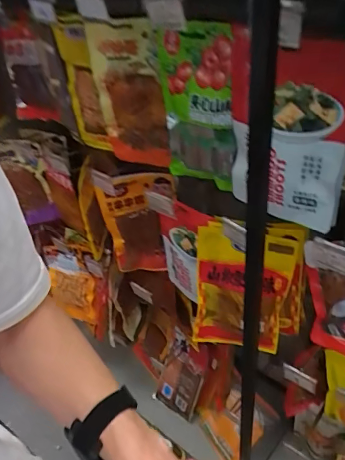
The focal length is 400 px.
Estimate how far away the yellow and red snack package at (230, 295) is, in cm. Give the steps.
Endpoints: (219, 221), (199, 342)
Physical span ≈ 22.7 cm
Apparent span = √((219 - 199)² + (342 - 221)²) = 123 px
Depth = focal length × physical span / apparent span = 400 × 22.7 / 123 = 73.8 cm
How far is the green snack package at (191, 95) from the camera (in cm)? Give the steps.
Endpoints: (194, 20), (198, 178)
Physical span ≈ 23.9 cm
Apparent span = √((198 - 194)² + (178 - 20)²) = 158 px
Depth = focal length × physical span / apparent span = 400 × 23.9 / 158 = 60.5 cm
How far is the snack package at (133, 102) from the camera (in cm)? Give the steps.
Endpoints: (116, 20), (140, 163)
Physical span ≈ 24.8 cm
Apparent span = √((140 - 116)² + (163 - 20)²) = 145 px
Depth = focal length × physical span / apparent span = 400 × 24.8 / 145 = 68.4 cm
